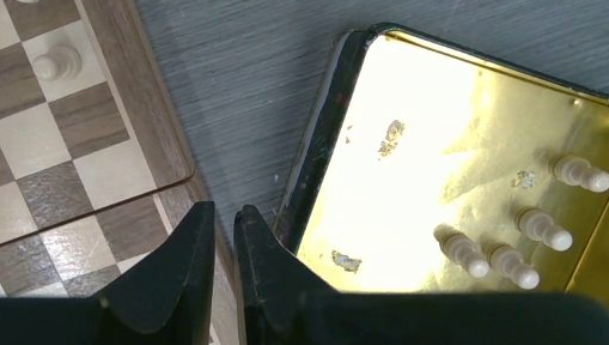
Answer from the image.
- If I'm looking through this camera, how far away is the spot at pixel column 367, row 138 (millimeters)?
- about 278 mm
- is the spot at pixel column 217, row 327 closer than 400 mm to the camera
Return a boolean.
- true
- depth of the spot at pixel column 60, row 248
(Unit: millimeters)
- about 249 mm
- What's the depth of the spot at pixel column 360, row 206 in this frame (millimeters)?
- about 289 mm
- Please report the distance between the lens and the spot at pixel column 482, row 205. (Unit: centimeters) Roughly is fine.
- about 30 cm
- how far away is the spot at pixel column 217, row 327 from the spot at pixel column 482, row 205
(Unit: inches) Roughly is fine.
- about 6 in
